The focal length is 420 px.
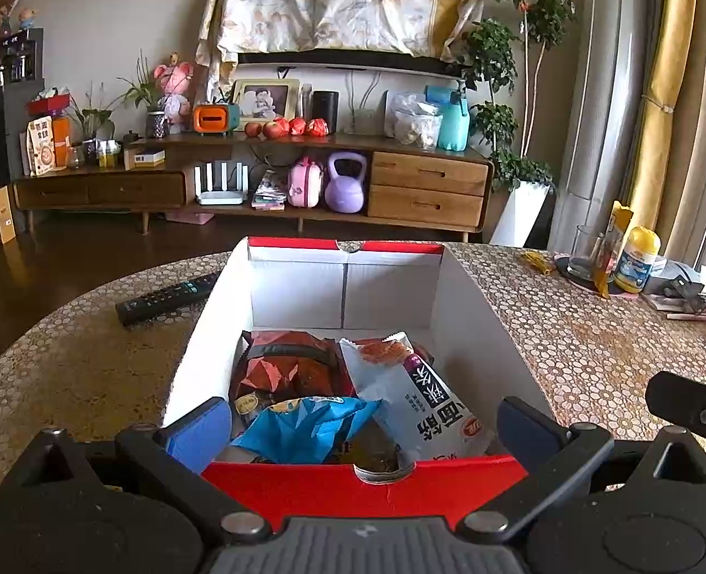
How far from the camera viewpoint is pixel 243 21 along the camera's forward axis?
5.107ft

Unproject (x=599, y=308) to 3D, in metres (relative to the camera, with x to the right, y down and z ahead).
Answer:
(0.368, 0.030, 0.548)

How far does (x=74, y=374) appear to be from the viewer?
0.349 metres

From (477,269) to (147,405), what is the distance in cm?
49.9

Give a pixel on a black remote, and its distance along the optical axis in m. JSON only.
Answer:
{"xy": [167, 298], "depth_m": 0.463}

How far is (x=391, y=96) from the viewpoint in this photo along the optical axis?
179.1 cm

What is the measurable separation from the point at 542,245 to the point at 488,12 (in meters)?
1.135

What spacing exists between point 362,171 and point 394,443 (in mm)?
1555

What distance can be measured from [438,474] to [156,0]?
2286 millimetres

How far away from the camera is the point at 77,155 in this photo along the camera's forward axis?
1.776 metres

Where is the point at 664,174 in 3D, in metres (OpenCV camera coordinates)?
(1.300, -0.489, 1.351)

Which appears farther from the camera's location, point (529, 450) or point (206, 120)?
point (206, 120)

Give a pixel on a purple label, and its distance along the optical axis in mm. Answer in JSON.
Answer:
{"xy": [420, 375], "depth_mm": 264}

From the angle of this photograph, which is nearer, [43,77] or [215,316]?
[215,316]

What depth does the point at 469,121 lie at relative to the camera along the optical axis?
1711 mm

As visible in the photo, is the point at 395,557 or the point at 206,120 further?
the point at 206,120

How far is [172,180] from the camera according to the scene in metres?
1.709

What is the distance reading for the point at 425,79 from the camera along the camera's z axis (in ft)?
5.733

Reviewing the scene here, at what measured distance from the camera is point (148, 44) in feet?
5.424
